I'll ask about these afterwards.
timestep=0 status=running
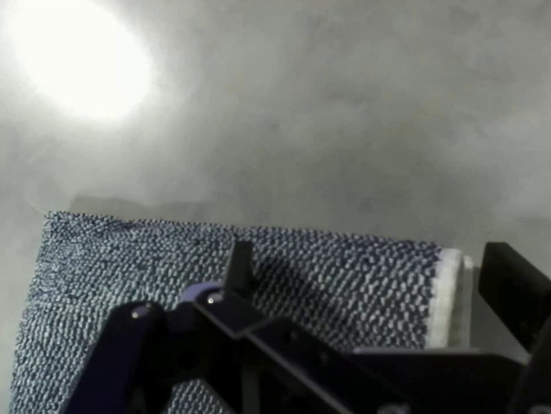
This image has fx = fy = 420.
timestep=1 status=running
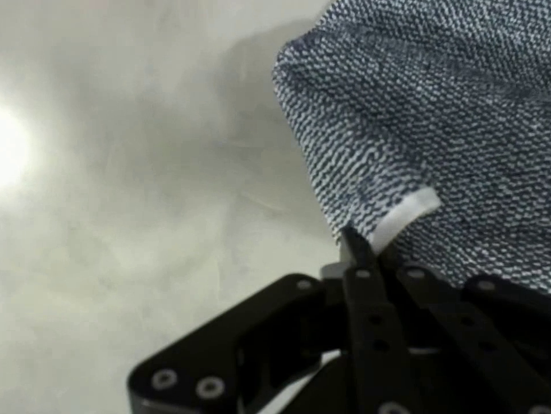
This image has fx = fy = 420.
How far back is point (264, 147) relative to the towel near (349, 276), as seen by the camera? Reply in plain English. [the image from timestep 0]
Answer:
Point (264, 147) is farther by 2.7 inches.
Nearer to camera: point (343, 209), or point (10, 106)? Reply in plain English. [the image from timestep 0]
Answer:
Point (343, 209) is closer.
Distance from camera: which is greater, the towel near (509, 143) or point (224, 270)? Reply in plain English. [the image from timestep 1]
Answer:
My answer is point (224, 270).
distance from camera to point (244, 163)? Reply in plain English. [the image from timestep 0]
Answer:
It's roughly 8.9 inches from the lens.
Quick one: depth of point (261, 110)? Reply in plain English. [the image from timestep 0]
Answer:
Its depth is about 8.9 inches.
